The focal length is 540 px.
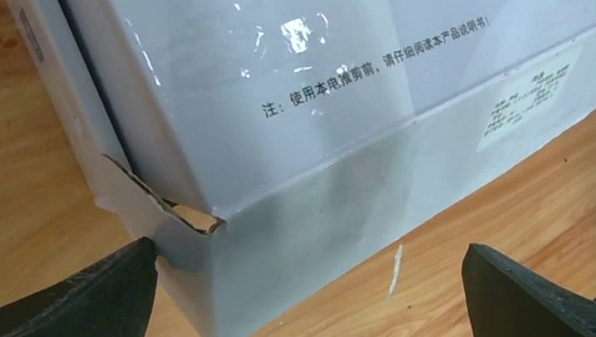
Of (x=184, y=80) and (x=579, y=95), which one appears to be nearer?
(x=184, y=80)

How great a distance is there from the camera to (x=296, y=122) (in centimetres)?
13.1

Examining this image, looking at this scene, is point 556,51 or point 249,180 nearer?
point 249,180

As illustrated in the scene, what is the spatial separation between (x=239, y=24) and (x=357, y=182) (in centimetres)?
5.1

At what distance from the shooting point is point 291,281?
155mm

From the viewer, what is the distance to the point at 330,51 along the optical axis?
0.454 feet

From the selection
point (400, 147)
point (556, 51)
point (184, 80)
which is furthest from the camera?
point (556, 51)

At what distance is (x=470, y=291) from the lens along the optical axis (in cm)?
14.0

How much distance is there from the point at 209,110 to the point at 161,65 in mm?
14

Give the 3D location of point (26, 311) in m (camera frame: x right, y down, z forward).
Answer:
(-0.047, 0.025, 0.093)

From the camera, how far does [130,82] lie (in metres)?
0.127

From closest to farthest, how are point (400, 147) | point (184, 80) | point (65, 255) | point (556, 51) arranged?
point (184, 80)
point (400, 147)
point (556, 51)
point (65, 255)

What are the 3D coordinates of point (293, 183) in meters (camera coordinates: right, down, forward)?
(-0.001, 0.004, 0.129)

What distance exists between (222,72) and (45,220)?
0.115 metres

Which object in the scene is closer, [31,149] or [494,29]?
[494,29]

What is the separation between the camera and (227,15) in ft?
0.422

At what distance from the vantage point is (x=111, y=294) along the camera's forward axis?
0.113 metres

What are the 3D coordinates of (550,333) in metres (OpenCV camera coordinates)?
(0.045, 0.029, 0.093)

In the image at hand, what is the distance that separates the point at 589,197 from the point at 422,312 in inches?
7.06

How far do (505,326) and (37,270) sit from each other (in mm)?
166

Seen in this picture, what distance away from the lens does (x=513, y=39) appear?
0.169 metres

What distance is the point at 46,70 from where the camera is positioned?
0.177m

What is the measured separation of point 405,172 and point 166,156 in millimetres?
70
